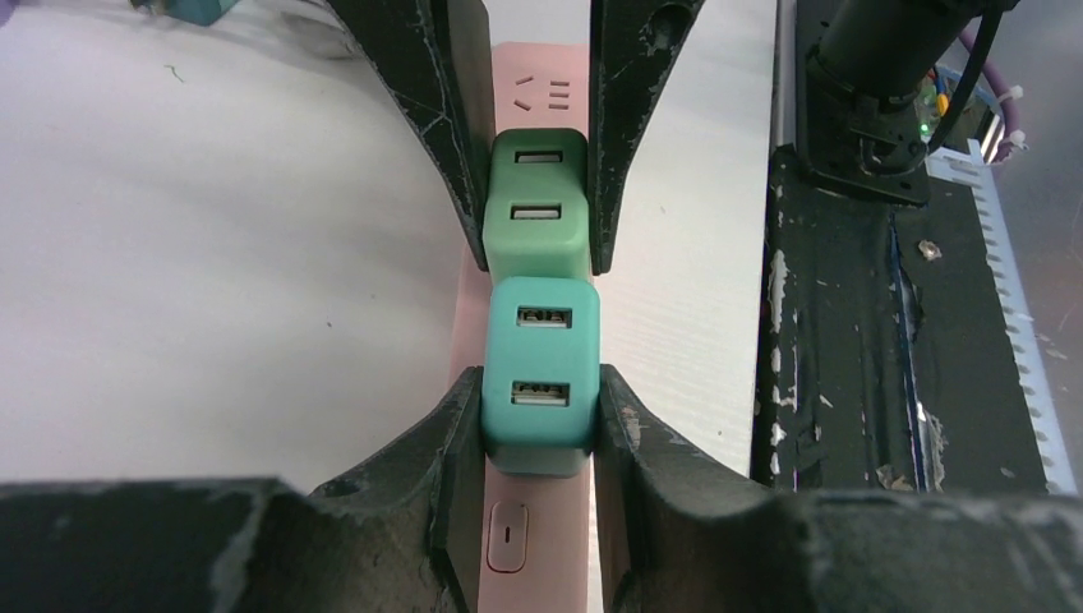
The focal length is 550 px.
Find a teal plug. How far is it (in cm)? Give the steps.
Pixel: (543, 350)
Edges: (535, 474), (546, 279)
Span in the image = √((546 − 535)² + (474 − 279)²) = 195 px
Actual span ≈ 4.5 cm
Distance = focal length × actual span ÷ span in the image = 550 × 4.5 ÷ 195 = 12.7 cm
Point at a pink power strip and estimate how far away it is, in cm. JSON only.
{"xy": [535, 535], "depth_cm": 14.4}
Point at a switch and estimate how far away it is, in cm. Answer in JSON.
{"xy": [506, 556], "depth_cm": 14.1}
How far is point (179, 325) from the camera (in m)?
0.21
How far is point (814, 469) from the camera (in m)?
0.21
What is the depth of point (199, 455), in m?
0.19
